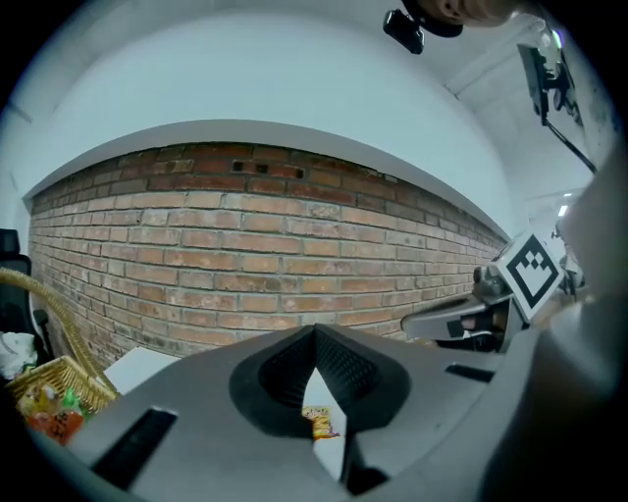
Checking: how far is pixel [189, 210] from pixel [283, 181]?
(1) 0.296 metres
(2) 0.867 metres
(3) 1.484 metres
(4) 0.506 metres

1

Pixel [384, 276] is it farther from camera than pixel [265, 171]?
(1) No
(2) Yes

2

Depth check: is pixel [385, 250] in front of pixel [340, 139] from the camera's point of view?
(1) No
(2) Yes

1

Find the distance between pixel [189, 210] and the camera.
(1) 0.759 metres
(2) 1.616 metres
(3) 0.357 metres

3

